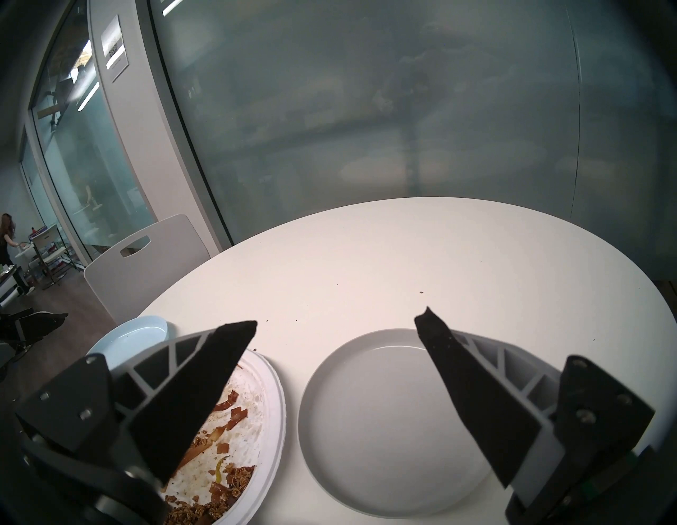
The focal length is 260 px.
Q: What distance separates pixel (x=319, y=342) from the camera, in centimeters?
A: Depth: 33.2 cm.
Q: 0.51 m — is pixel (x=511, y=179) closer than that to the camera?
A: No.
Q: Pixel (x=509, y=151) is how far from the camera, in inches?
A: Somewhere near 25.0 in.
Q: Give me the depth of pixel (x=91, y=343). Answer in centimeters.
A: Close to 176.1 cm.
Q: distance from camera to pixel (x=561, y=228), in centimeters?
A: 41.5 cm, roughly.
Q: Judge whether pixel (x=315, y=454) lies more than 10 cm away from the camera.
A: Yes.
